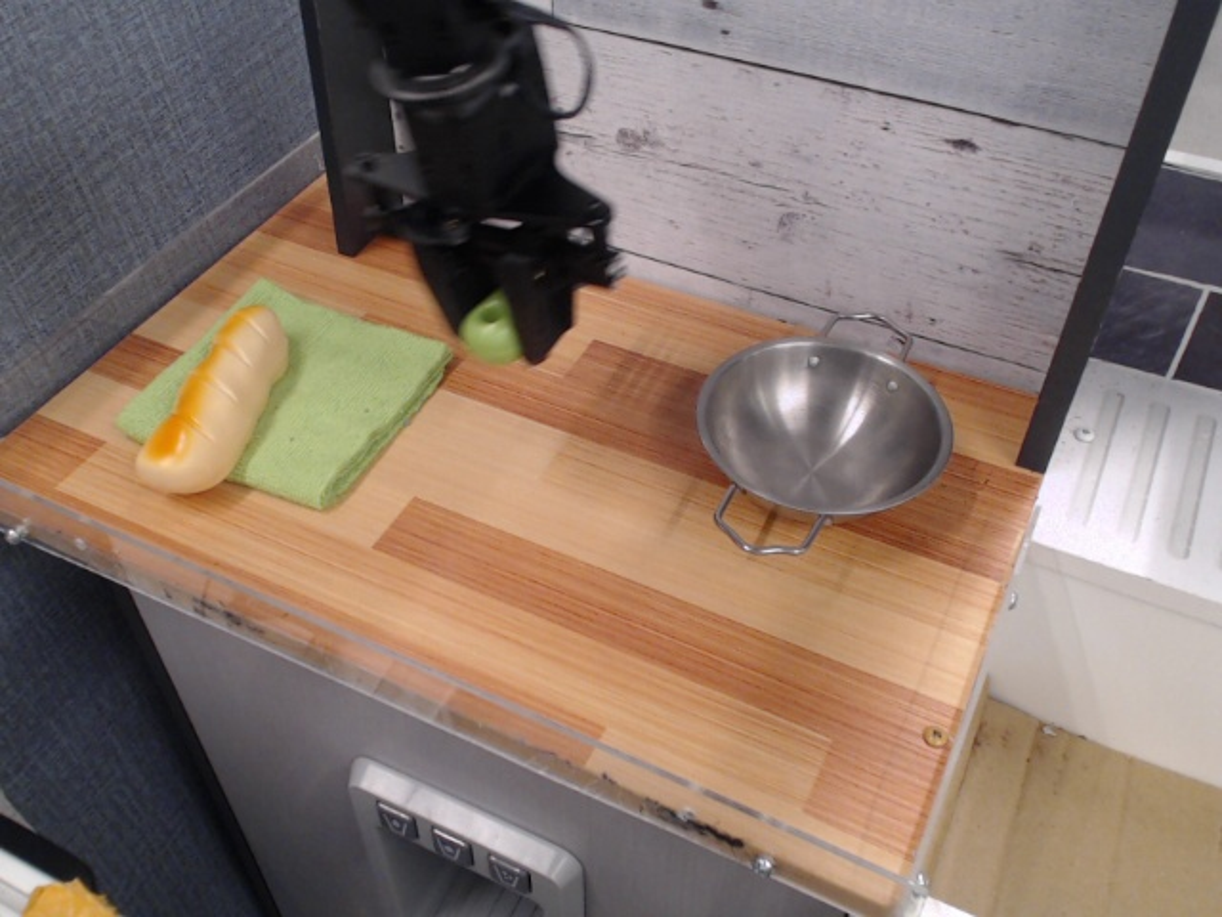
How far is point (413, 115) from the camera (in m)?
0.368
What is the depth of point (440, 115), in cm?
36.1
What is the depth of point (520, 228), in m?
0.390
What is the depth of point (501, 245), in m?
0.399
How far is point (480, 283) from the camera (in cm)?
43.4
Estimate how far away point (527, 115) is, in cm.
38.4
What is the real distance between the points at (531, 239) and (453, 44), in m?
0.069
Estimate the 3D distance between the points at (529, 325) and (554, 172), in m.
0.053
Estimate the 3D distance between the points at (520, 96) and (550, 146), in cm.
2.6
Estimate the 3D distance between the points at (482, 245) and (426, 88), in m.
0.067
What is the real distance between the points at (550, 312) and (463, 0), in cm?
11.8
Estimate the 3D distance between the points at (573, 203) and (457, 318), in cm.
7.5
